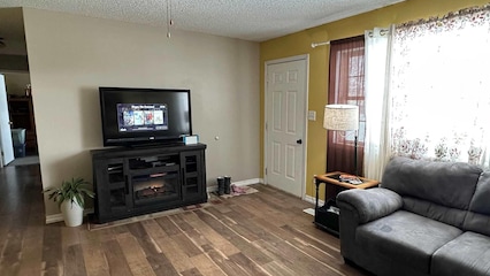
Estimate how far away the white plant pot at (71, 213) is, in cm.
340.6
